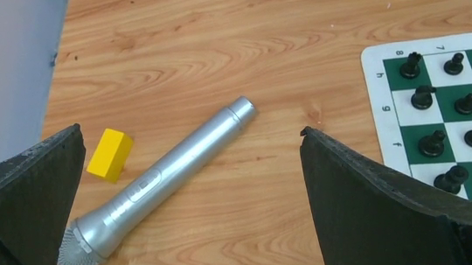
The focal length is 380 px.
how long is the yellow block at 115,143 actually, not in the image
Give it in m.
Answer:
It measures roughly 0.050 m.
For my lab report, what is the width of the yellow block at 115,143? Give it in m.
Answer:
Around 0.033 m across.
between the black plastic chessmen at 449,181 and the yellow block at 115,143 which is further from camera
Answer:
The yellow block, it's more distant.
Distance between the black plastic chessmen at 449,181 and the yellow block at 115,143 please
Give it in m.
Answer:
I get 0.300 m.
